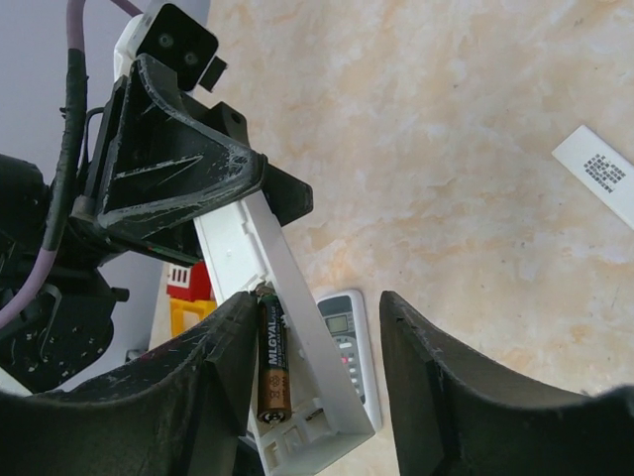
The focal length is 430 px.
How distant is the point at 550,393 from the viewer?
65 millimetres

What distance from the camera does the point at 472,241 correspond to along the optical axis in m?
0.353

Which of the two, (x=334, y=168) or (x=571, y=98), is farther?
(x=334, y=168)

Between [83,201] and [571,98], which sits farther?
[571,98]

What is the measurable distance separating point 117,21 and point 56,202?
0.579m

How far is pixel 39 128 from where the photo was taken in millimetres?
599

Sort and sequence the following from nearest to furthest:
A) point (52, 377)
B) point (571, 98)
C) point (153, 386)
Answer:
point (153, 386) → point (52, 377) → point (571, 98)

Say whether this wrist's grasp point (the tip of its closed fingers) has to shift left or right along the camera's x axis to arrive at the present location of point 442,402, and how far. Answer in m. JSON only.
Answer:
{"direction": "right", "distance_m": 0.020}

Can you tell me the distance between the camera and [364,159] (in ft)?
1.447

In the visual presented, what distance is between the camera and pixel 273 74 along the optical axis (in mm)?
557

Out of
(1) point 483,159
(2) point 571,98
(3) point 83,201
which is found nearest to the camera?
(3) point 83,201

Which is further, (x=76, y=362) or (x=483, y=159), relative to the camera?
(x=483, y=159)

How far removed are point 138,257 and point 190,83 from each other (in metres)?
0.511

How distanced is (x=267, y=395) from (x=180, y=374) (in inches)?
1.98

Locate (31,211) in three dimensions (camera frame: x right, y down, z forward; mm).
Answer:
(-164, -15, 248)

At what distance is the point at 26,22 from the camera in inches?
22.60

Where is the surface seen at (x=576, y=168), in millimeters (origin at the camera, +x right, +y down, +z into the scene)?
(188, -50, 303)

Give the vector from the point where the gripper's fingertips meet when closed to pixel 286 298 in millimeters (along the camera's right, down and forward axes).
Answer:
(-10, -1, -5)

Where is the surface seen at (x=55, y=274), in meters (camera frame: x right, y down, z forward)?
(-0.164, 0.023, 0.272)

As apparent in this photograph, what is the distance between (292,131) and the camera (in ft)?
1.708

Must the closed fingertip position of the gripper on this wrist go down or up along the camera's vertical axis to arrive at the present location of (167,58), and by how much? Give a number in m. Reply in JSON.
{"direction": "up", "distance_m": 0.131}

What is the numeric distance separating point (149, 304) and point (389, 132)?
1.744 feet

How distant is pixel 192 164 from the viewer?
186 millimetres

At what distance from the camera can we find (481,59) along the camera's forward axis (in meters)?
0.367

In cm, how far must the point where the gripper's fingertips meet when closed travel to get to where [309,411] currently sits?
3.8

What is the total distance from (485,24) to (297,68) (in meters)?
0.236

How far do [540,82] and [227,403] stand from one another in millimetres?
343
